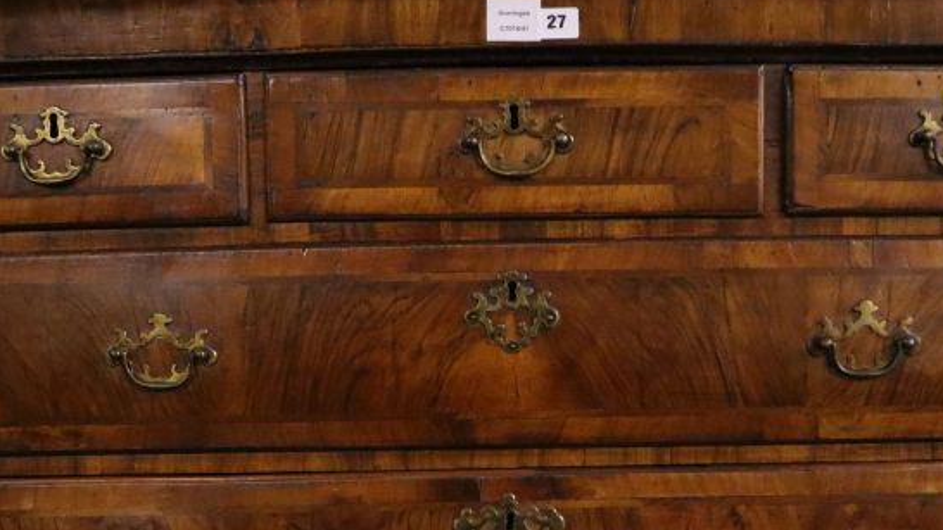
Question: What length does the brass hardware at pixel (x=517, y=126) have in cm?
Answer: 8.7

Question: How far back from the lens is the burr walnut panel at pixel (x=484, y=387) in cm?
Answer: 97.9

Question: Could you tell me how far apart the burr walnut panel at pixel (x=484, y=387) and the brass hardware at pixel (x=517, y=126) really are in cm?
Answer: 20.4

